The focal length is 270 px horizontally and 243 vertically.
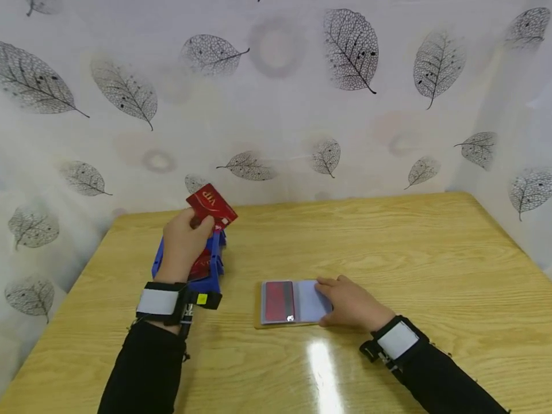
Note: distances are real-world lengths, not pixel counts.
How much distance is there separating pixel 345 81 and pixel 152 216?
23.51 inches

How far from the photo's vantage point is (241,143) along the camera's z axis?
61.6 centimetres

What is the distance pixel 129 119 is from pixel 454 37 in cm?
63.7

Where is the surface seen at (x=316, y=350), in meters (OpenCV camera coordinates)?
(0.070, 0.271, 0.460)

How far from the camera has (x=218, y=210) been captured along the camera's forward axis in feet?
1.565

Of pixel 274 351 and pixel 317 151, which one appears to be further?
pixel 317 151

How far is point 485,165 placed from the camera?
0.651m

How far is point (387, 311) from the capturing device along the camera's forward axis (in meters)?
0.409

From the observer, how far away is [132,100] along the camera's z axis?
53.5 centimetres

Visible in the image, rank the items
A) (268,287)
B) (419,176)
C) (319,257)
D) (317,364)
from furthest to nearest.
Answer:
(419,176) > (319,257) > (268,287) > (317,364)

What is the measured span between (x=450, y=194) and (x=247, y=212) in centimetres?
57.2

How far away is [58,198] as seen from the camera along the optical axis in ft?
2.110

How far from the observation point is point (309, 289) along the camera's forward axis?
0.547m

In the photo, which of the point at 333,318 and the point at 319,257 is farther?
the point at 319,257

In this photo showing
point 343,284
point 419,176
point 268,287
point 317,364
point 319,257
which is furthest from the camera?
point 419,176

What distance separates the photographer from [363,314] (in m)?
0.415

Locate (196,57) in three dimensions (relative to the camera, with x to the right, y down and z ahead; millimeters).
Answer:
(-137, -286, 479)

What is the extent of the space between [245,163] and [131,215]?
358 millimetres

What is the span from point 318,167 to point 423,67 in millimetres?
305

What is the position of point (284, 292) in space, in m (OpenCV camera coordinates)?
(0.018, 0.189, 0.541)

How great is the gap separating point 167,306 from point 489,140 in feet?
2.513

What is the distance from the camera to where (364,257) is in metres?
0.598
